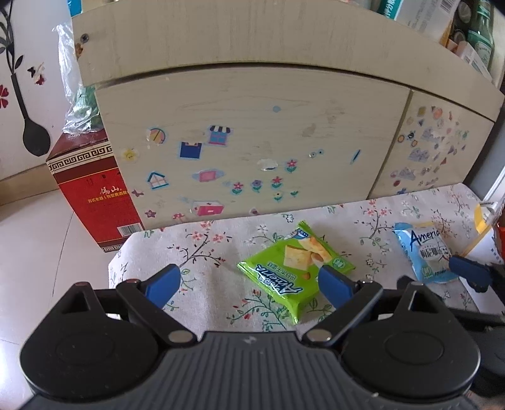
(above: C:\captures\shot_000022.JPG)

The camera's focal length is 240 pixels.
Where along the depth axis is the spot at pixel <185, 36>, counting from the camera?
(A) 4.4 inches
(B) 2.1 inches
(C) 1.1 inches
A
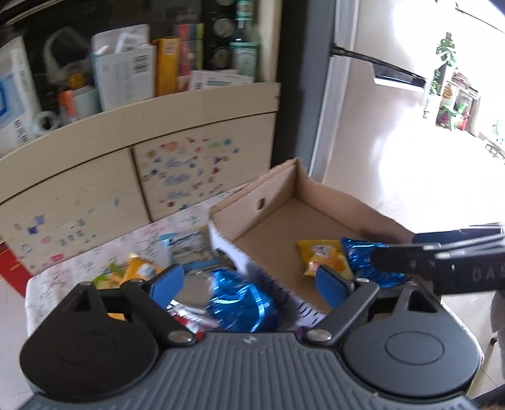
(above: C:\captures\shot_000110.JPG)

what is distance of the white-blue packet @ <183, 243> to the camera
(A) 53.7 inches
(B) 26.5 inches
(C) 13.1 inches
C
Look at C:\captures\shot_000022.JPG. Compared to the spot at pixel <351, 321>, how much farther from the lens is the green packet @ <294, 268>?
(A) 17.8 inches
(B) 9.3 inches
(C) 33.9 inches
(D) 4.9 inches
D
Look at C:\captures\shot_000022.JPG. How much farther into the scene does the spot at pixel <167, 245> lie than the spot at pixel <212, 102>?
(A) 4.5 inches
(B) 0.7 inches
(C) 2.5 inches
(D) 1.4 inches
C
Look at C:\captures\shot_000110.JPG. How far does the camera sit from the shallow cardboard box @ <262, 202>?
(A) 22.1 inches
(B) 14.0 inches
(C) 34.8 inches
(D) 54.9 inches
B
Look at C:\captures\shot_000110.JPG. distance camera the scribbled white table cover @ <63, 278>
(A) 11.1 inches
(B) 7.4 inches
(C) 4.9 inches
A
